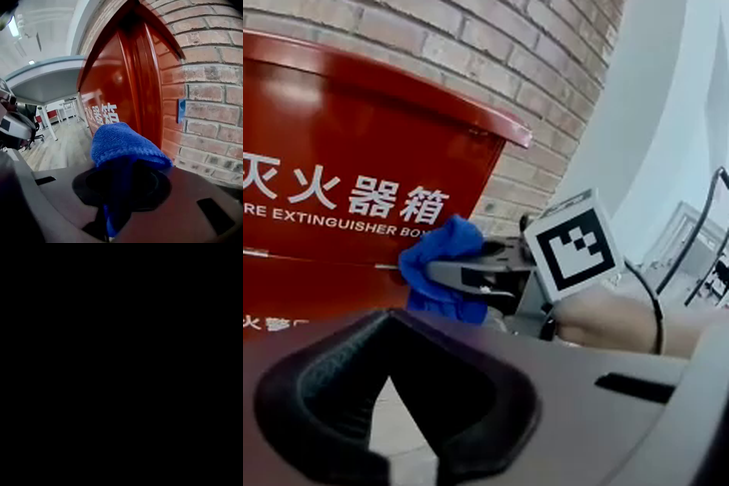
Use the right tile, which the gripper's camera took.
Query: From the camera, how far is point x=269, y=131? Use centimetres. Round it.
Result: 11 centimetres
Query: From the camera, how far is point x=269, y=292? Use centimetres. Round it.
Result: 21 centimetres
Query: From the camera, how far is point x=484, y=254? Use centimetres. Round it.
Result: 26 centimetres
Query: From the camera, how far is point x=340, y=171? Use centimetres. Round it.
Result: 17 centimetres
